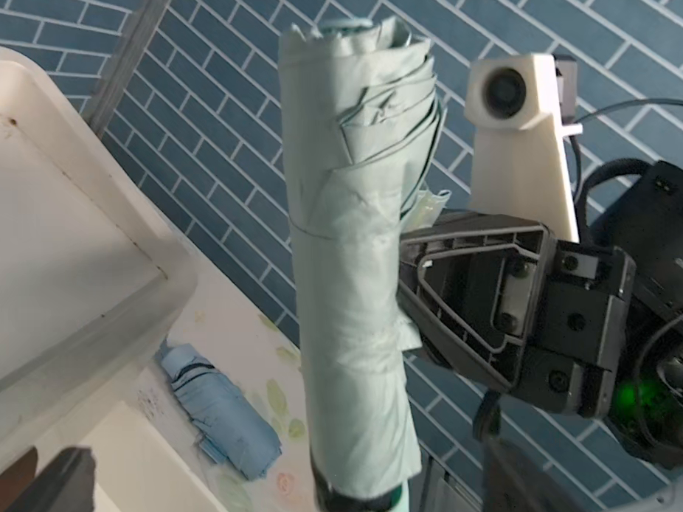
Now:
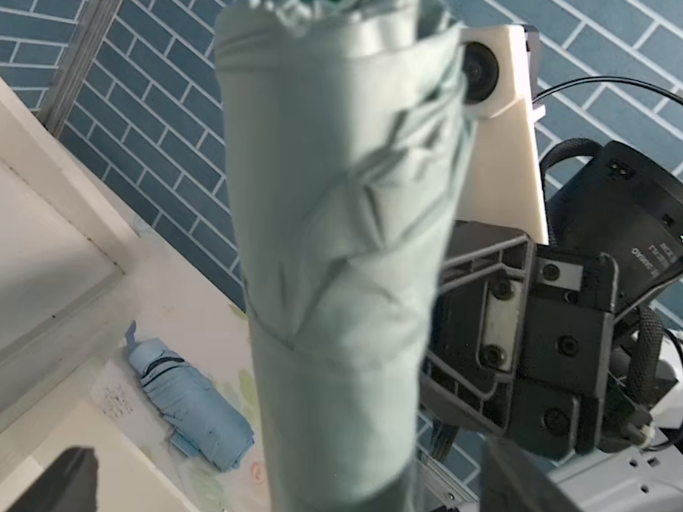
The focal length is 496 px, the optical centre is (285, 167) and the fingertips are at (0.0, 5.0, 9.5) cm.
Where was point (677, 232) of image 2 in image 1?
out of view
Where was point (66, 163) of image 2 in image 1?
[114, 169]
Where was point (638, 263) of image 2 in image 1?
out of view
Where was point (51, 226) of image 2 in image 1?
[100, 229]
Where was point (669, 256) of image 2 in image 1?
out of view
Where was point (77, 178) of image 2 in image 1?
[124, 183]
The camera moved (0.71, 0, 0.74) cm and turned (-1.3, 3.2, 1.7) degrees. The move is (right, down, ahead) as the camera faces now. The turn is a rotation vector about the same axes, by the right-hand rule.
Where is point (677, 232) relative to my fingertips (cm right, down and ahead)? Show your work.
Same point in image 1: out of view, so can't triangulate
Depth by eye ≈ 22.0 cm
Right of the camera ≈ 17.4 cm
Down from the camera ≈ 2.6 cm
From the fingertips = (right, down, depth) - fingertips = (17.4, 2.6, 22.0) - (0.0, 5.0, 9.5) = (17.4, -2.4, 12.5) cm
Would the fingertips close on that exact spot? no
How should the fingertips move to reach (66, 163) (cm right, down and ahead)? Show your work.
Same point in image 1: (114, 169)
Lens distortion: small
Corrected for the turn = (114, 169) rotated by (1.3, -3.2, -1.7) degrees = (82, 163)
Disparity in x = 82 - 66 = 16 px
Pixels from centre = 82 - 285 = -203 px
Depth = (focal length * move right - pixels from centre * move ahead) / disparity = (496 * 0.71 - (-203) * 0.74) / 16 = (352.16 - (-150.22)) / 16 = 502.38 / 16 = 31.4 cm
Right of the camera = (x - centre x) * depth / focal length = (66 - 285) * 31.4 / 496 = -13.9 cm
Down from the camera = (y - centre y) * depth / focal length = (163 - 167) * 31.4 / 496 = -0.3 cm
From the fingertips = (right, down, depth) - fingertips = (-13.9, -0.3, 31.4) - (0.0, 5.0, 9.5) = (-13.9, -5.3, 21.9) cm
Would the fingertips close on that exact spot? no
